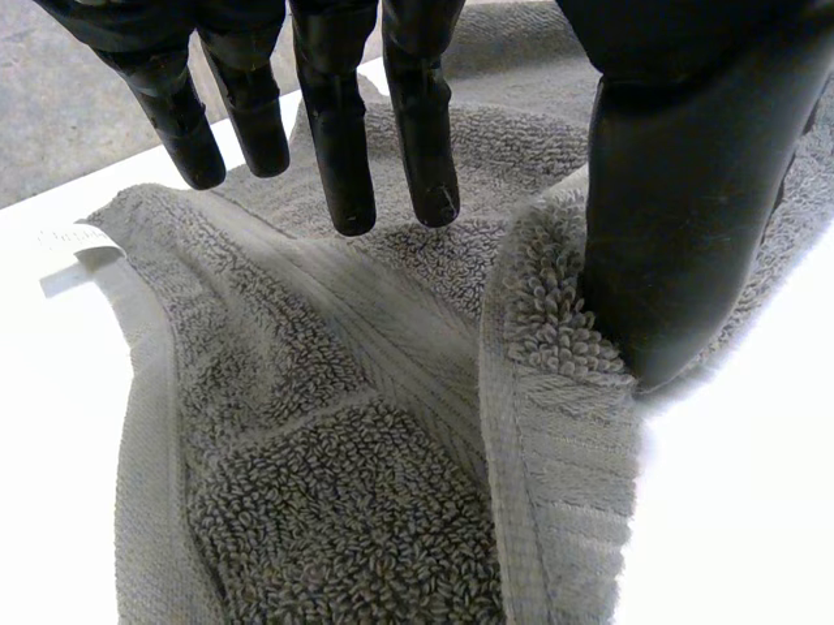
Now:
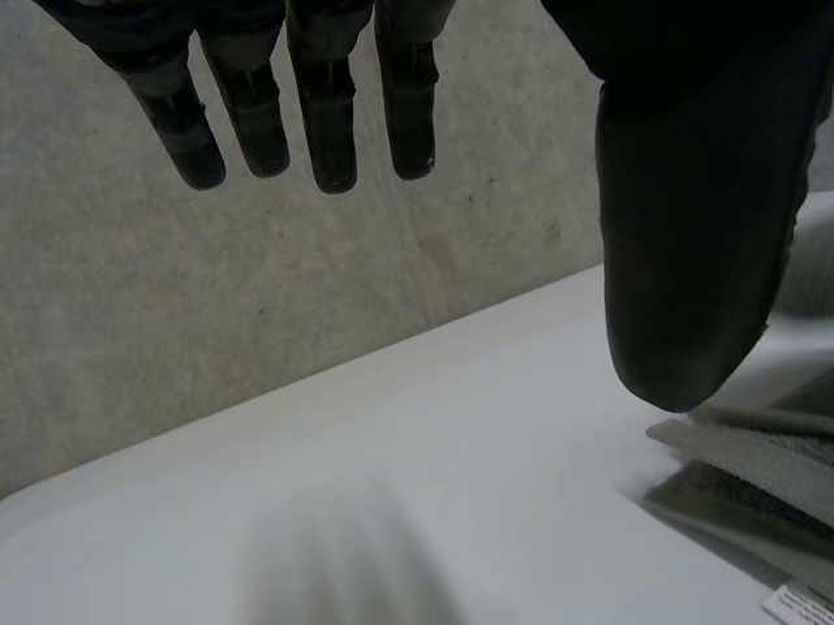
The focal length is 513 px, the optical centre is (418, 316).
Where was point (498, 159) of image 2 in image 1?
out of view
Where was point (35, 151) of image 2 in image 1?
out of view
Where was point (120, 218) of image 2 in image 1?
out of view
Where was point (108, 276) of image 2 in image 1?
out of view
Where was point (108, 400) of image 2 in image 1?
out of view
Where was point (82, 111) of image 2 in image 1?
out of view
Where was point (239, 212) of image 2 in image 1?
out of view
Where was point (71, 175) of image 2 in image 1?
out of view
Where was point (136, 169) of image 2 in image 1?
out of view
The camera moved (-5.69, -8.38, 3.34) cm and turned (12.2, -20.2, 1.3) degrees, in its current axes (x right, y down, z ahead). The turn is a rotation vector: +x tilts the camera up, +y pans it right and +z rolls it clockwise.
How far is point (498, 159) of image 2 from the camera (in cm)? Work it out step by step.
Same point in image 1: out of view, so can't triangulate
Depth ≈ 71.9 cm
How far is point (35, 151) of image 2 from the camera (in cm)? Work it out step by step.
Same point in image 1: out of view, so can't triangulate
Depth ≈ 53.4 cm
